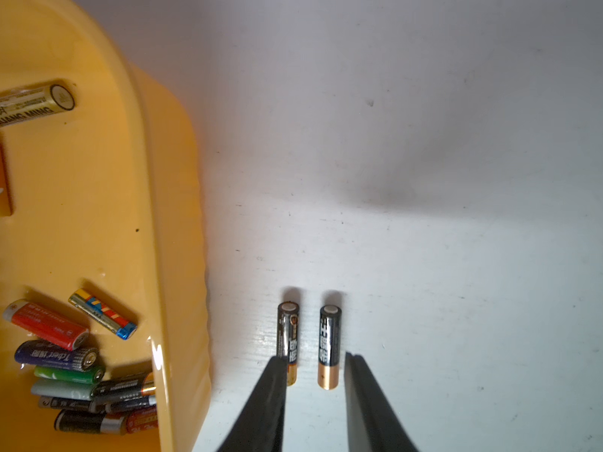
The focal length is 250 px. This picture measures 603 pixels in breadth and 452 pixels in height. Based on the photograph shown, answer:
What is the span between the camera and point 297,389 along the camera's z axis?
17.6 centimetres

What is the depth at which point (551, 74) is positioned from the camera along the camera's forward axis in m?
0.131

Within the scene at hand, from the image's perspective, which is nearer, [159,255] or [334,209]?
[159,255]

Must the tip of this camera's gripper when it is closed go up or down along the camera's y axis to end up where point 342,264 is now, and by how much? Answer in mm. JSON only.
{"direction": "up", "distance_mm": 28}

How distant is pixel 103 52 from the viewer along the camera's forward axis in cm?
8.6

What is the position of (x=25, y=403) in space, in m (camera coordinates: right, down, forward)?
(-0.192, 0.116, 0.185)

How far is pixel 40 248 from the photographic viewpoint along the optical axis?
0.172 m

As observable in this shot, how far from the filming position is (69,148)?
0.159m

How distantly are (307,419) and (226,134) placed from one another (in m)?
0.187

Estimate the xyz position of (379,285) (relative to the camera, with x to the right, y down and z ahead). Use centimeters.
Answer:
(5.0, 3.5, 15.9)

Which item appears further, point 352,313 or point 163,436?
point 352,313

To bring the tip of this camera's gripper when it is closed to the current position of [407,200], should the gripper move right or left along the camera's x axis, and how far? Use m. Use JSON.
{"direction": "right", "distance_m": 0.059}

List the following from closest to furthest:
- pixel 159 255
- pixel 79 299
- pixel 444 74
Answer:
1. pixel 159 255
2. pixel 444 74
3. pixel 79 299

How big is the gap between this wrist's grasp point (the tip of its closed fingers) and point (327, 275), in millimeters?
70

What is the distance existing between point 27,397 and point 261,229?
203mm

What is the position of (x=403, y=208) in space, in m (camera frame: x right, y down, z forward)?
(0.061, -0.010, 0.150)

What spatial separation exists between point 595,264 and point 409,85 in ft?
0.494

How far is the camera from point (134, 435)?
0.579 ft

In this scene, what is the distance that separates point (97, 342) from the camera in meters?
0.181

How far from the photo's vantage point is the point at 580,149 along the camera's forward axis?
13.6 centimetres

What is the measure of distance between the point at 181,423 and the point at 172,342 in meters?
0.039

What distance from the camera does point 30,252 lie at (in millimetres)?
173

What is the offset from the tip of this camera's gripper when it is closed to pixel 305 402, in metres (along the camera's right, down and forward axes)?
(-0.002, 0.064, 0.082)

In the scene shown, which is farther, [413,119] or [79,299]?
[79,299]

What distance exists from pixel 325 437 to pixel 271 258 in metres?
0.129

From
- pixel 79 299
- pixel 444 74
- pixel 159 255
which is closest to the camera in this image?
pixel 159 255

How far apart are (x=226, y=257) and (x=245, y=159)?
0.193ft
